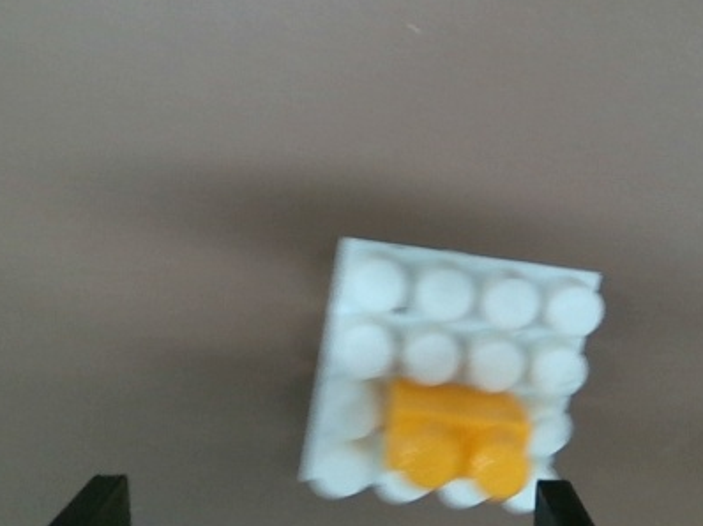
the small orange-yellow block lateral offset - 4.1 cm right
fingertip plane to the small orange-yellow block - 13.0 cm
